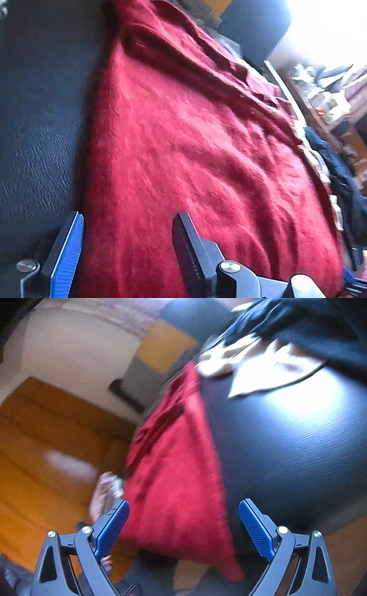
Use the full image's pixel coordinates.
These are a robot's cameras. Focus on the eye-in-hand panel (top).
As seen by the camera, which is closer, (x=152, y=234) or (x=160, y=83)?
(x=152, y=234)

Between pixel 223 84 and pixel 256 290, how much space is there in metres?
0.284

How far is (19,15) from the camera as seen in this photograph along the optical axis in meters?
0.192

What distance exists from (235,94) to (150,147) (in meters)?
0.183

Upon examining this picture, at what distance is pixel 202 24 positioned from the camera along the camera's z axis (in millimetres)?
947

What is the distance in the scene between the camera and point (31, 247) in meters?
0.109

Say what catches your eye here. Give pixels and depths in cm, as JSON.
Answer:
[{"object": "red sweater", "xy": [199, 160], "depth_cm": 22.6}]

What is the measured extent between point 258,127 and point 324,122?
1.552 meters

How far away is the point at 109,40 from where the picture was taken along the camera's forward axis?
27.2 cm

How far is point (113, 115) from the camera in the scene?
0.186 m

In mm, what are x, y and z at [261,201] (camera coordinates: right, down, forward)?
(83, 53, 252)

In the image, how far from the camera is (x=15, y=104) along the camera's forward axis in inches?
5.71

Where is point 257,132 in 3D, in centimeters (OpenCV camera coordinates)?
(10.3, -2.2, 34.2)

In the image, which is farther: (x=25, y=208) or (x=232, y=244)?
(x=232, y=244)

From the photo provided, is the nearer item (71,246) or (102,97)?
(71,246)

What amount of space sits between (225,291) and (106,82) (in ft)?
0.629

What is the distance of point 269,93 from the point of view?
0.463 m

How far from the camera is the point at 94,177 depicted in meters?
0.153
